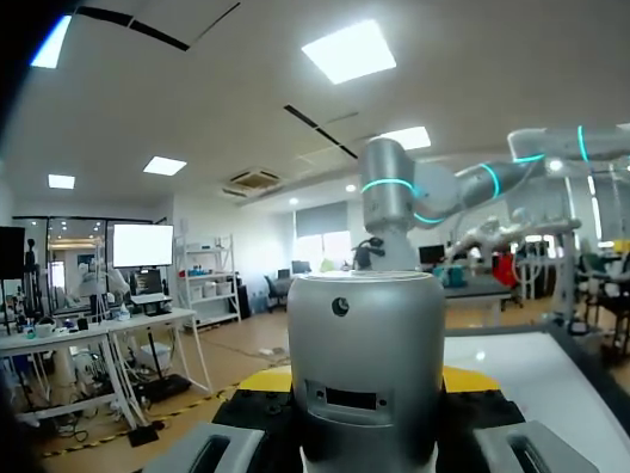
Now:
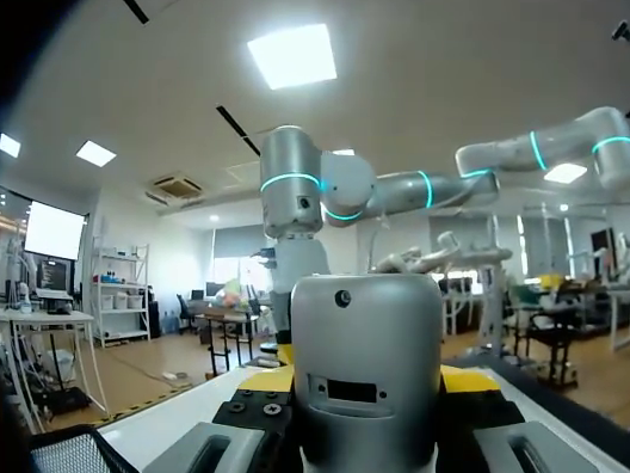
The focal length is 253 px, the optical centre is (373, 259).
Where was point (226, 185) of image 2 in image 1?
[302, 171]
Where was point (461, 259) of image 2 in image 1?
[534, 230]
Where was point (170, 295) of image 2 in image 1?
[257, 277]
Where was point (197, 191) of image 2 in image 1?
[274, 180]
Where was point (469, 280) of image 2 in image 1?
[545, 244]
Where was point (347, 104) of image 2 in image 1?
[411, 87]
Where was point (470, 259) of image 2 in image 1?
[543, 229]
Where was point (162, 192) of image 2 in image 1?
[239, 186]
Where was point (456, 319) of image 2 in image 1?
[534, 284]
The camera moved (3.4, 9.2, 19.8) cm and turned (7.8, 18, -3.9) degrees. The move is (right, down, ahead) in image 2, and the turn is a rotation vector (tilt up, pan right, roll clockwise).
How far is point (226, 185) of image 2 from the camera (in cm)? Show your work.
In image 1: (302, 171)
Lens distortion: too large to triangulate
Estimated depth ≈ 344.4 cm
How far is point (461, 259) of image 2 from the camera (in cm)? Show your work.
In image 1: (534, 230)
Lens distortion: too large to triangulate
Estimated depth ≈ 179.9 cm
